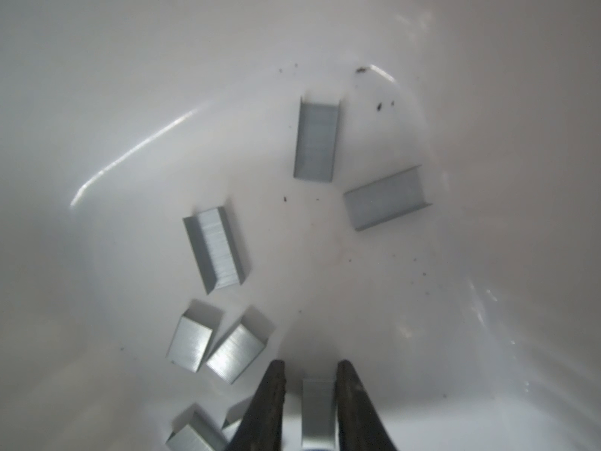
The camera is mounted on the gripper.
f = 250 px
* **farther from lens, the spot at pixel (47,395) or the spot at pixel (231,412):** The spot at pixel (231,412).
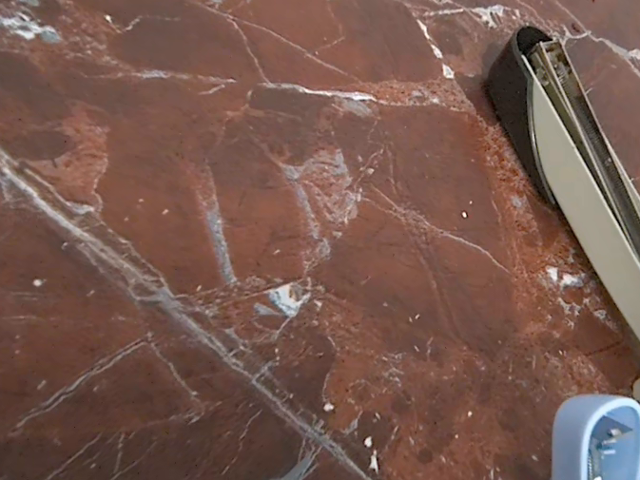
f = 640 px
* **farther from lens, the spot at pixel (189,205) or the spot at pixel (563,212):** The spot at pixel (563,212).
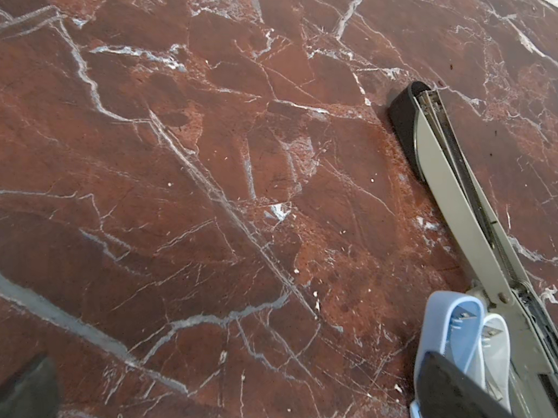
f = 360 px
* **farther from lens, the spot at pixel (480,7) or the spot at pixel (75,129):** The spot at pixel (480,7).
